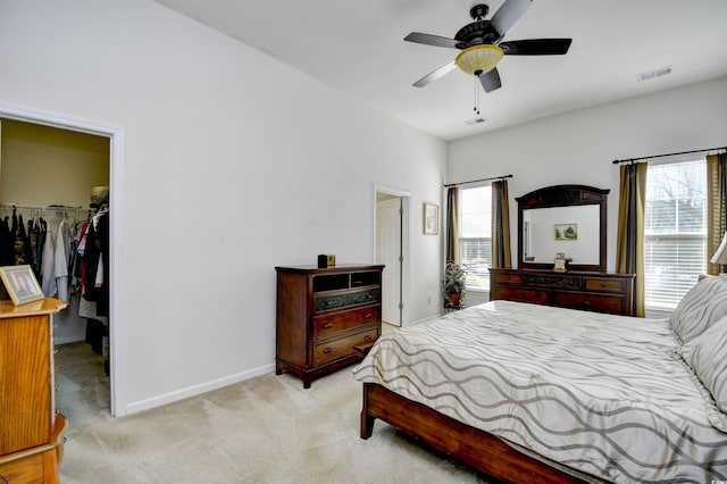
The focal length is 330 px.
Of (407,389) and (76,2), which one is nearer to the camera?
(407,389)

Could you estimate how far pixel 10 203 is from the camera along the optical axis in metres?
3.53

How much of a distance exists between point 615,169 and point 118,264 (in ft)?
17.6

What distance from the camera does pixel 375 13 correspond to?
257 centimetres

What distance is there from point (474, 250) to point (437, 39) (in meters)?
3.81

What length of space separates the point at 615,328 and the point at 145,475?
9.98 feet

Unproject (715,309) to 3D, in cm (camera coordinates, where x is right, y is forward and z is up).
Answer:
(194, 180, -37)

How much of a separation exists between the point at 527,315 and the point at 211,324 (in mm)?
2654

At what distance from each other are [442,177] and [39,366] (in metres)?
5.35

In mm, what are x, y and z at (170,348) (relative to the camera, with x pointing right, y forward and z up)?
(-1537, 2617, -848)

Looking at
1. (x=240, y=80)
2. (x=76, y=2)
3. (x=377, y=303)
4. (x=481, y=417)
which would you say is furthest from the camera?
(x=377, y=303)

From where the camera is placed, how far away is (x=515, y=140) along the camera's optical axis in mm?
4977

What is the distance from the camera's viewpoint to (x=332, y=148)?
387 centimetres

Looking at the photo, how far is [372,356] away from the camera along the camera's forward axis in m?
2.10

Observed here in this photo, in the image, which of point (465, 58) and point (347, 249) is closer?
point (465, 58)

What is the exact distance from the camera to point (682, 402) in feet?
3.96

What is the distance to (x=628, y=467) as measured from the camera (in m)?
1.17

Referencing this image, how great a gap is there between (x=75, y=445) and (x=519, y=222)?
17.1 feet

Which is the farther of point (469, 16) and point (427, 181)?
point (427, 181)

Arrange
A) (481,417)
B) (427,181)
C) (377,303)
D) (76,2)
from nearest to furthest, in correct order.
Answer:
(481,417), (76,2), (377,303), (427,181)

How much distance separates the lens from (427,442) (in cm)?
181

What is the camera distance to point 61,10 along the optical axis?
2.16m

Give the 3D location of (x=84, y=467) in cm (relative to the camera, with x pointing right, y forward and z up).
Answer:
(-154, 182, -125)
